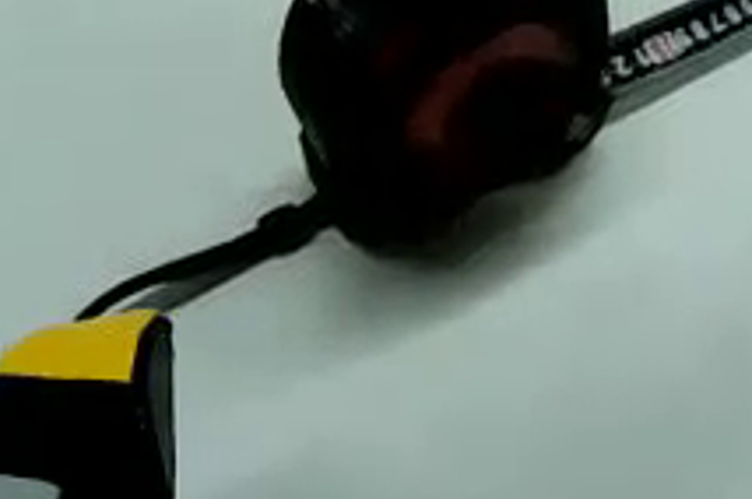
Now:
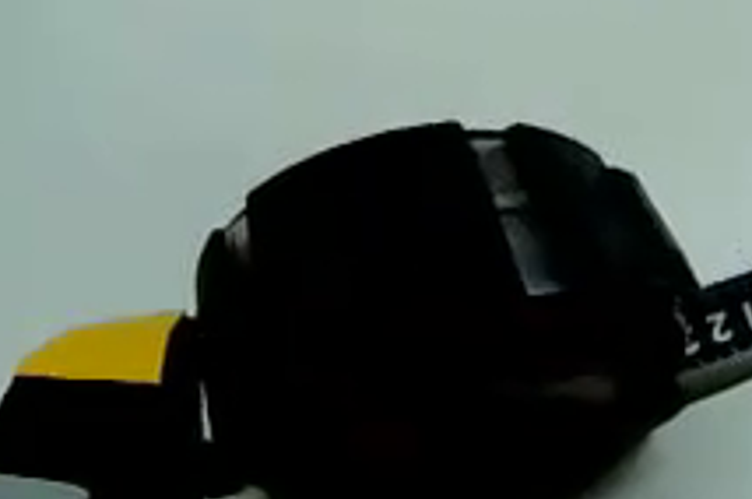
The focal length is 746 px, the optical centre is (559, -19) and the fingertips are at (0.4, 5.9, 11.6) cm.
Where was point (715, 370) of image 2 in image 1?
[623, 100]
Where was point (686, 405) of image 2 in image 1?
[608, 126]
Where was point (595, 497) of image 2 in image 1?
[552, 189]
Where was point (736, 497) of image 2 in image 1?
[660, 201]
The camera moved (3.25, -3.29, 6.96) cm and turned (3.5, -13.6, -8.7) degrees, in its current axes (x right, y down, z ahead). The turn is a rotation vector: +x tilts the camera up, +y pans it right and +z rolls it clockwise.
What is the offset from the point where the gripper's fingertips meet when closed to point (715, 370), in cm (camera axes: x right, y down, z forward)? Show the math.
Match in image 1: (623, 100)
Lens distortion: too large to triangulate
Depth ≈ 16.2 cm
Right of the camera ≈ 3.8 cm
Down from the camera ≈ 9.5 cm
From the fingertips = (right, down, depth) - fingertips = (3.8, 9.5, 16.2) - (0.4, 5.9, 11.6) = (3.4, 3.6, 4.6) cm
Would the fingertips close on that exact spot? no
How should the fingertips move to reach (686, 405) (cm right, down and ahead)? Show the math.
Match in image 1: (608, 126)
Lens distortion: too large to triangulate
Depth ≈ 15.5 cm
Right of the camera ≈ 3.0 cm
Down from the camera ≈ 10.1 cm
From the fingertips = (right, down, depth) - fingertips = (3.0, 10.1, 15.5) - (0.4, 5.9, 11.6) = (2.6, 4.2, 3.9) cm
Would the fingertips close on that exact spot? no
